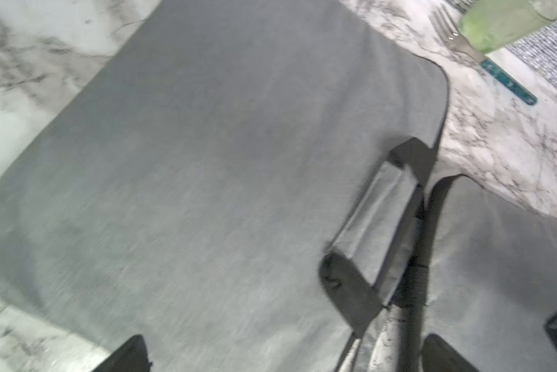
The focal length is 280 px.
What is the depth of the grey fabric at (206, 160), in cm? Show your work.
Actual span ≈ 27.9 cm
Edge pixels: (82, 91), (382, 258)
Span in the image = √((382 − 82)² + (258 − 91)²) = 343 px
Depth = focal length × actual span ÷ span in the image = 280 × 27.9 ÷ 343 = 22.8 cm
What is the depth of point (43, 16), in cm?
24.5
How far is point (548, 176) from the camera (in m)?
0.421
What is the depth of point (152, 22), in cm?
23.8
